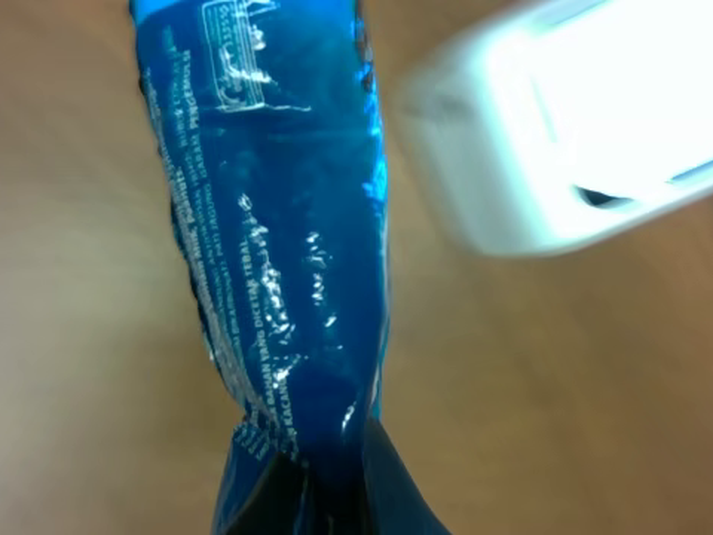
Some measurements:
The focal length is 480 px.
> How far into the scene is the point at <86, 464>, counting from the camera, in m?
0.208 m
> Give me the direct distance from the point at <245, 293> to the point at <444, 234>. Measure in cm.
18.3 cm
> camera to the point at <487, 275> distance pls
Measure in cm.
25.5 cm
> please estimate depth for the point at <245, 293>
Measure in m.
0.078 m
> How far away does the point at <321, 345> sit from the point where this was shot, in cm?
7.7 cm
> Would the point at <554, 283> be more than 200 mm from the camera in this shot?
Yes
